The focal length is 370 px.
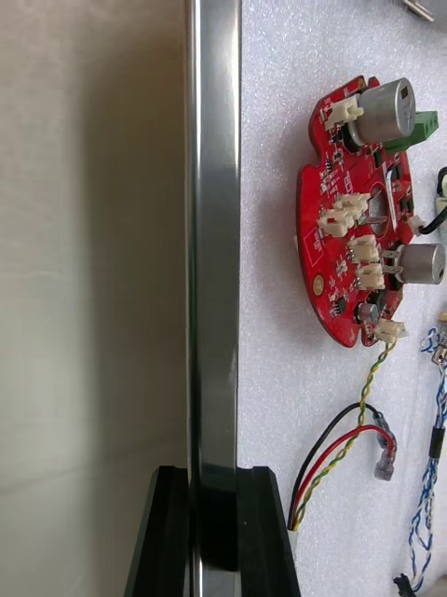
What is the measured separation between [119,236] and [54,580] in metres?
0.126

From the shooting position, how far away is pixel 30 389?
118 millimetres

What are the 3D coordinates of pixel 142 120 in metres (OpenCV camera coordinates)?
(-0.024, -0.059, 0.121)

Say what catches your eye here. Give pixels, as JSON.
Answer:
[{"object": "board", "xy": [358, 215]}]

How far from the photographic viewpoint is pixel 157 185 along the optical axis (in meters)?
0.128

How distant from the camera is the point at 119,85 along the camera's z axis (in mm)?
116

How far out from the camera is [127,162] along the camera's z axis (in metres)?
0.121

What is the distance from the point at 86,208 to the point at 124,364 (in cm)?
5.6

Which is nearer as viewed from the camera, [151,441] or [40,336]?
[40,336]

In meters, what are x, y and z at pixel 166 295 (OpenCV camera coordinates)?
(-0.018, -0.001, 0.137)

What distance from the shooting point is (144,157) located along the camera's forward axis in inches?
4.88

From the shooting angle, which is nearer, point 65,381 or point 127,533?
point 65,381

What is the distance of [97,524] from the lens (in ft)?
0.456

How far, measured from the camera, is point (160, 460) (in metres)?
0.148

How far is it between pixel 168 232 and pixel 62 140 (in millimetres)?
44

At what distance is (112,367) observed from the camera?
0.131 m
